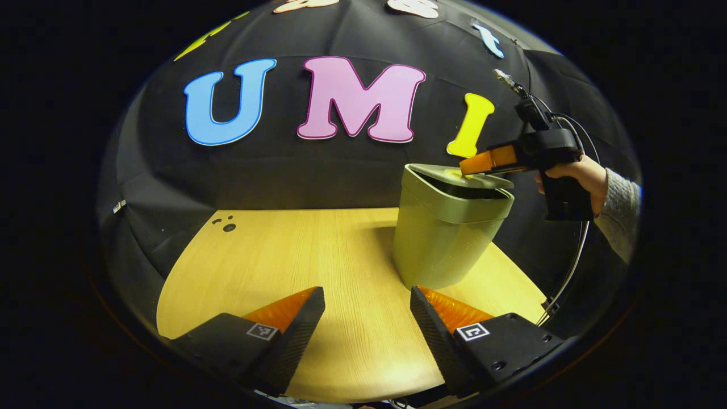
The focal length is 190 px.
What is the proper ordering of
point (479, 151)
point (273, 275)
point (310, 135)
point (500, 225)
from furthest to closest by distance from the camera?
point (479, 151) → point (310, 135) → point (273, 275) → point (500, 225)

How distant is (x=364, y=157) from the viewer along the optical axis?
0.540 meters

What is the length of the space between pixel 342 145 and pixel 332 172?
10.5 cm

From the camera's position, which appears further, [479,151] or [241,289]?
[479,151]

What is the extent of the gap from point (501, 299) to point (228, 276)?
694 millimetres

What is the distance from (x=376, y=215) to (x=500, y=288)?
0.507 m

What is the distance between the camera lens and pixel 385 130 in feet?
1.611

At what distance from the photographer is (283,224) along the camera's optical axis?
564mm

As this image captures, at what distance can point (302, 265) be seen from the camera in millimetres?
413

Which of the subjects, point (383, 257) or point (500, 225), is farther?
point (383, 257)

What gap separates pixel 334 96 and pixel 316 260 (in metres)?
0.495

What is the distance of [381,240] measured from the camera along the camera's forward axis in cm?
53.3

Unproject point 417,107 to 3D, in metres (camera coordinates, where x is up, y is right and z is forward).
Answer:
(0.346, 0.165, 0.458)

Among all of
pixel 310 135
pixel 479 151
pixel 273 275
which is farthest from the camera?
pixel 479 151

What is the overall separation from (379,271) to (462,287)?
22.0 centimetres

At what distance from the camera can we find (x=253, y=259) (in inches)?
15.86

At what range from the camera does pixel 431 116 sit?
1.578ft

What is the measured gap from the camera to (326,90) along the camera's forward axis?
1.269 feet

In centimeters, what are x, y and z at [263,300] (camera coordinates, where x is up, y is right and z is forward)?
(-22.6, -21.1, 29.6)

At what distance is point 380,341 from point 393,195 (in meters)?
0.530

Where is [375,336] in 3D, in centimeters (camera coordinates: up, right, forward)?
(-27.2, 2.4, 25.6)

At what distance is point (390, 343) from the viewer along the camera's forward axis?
239 millimetres
